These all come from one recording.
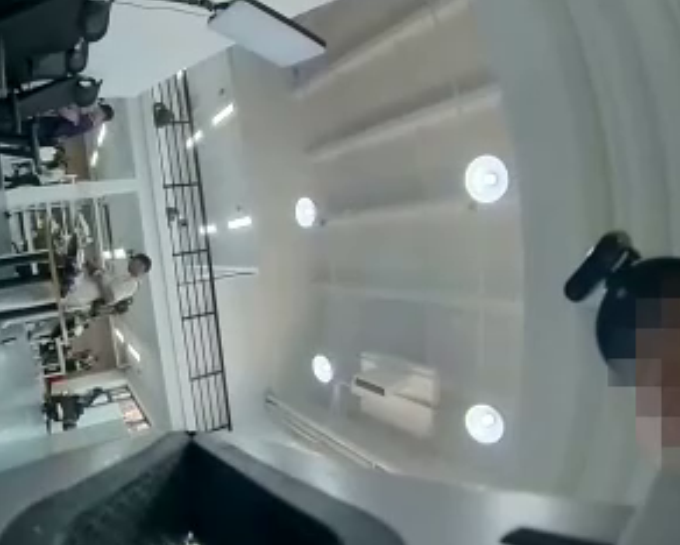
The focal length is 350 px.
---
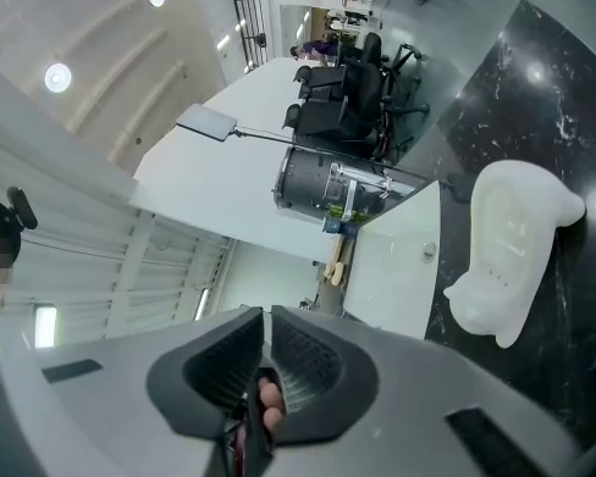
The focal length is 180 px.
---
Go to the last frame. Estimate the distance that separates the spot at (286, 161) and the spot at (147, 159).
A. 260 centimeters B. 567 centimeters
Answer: A
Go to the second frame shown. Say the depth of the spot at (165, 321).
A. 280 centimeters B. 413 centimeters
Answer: A
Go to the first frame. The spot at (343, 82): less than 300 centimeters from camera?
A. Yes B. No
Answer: B
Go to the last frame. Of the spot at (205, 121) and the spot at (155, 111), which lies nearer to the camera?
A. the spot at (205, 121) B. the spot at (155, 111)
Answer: A
